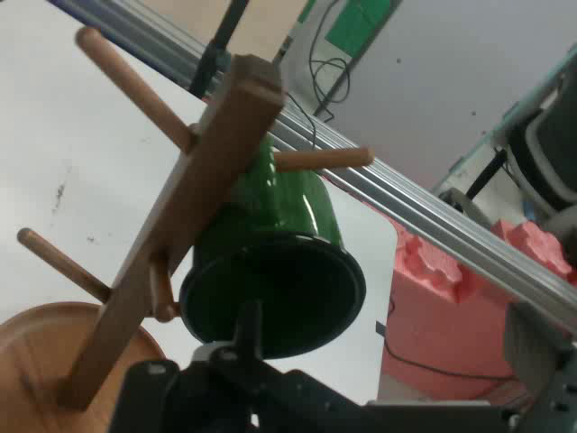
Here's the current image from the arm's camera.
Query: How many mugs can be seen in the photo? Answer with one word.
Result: One
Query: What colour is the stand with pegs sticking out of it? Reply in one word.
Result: Brown
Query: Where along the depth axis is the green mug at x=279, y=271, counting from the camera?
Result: 0.318 m
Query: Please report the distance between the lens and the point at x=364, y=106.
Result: 1.101 m
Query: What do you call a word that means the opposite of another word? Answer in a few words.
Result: An antonym
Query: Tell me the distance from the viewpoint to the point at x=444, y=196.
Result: 2.019 m
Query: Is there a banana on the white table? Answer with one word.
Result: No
